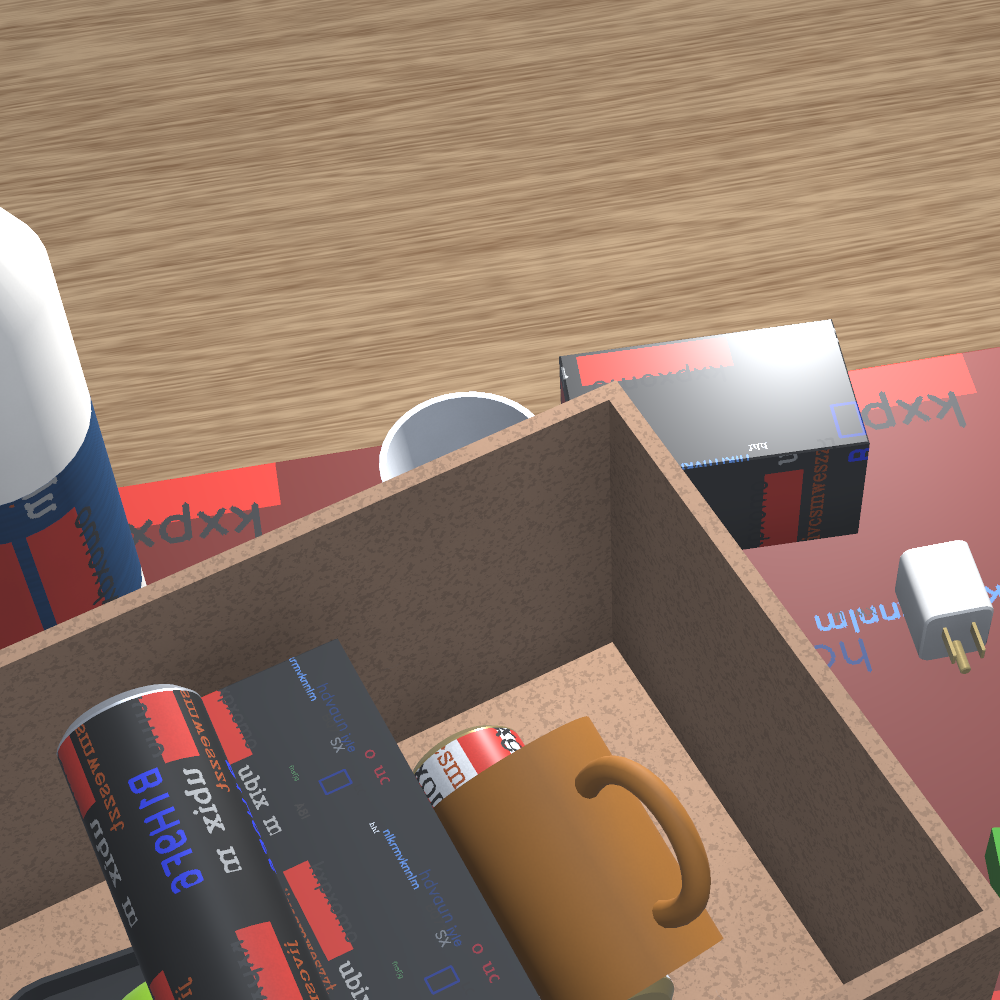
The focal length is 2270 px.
Q1. The mug seen at (584, 865) nearer to the lens than the point at (910, 85)? Answer yes or no.
A1. Yes.

Q2. Depth estimate for the plug seen at (944, 602), please. Use metres. Digits only.
A2. 0.966

Q3. Which has the larger depth value, the point at (500, 777) or the box seen at (749, 424)?
A3. box seen at (749, 424)

Q4. distance from camera to the point at (676, 519), in metres? Digits only.
A4. 0.851

Q5. In the actual world, the mug seen at (584, 865) is how far from the box seen at (749, 424), in metres? Digits only.
A5. 0.267

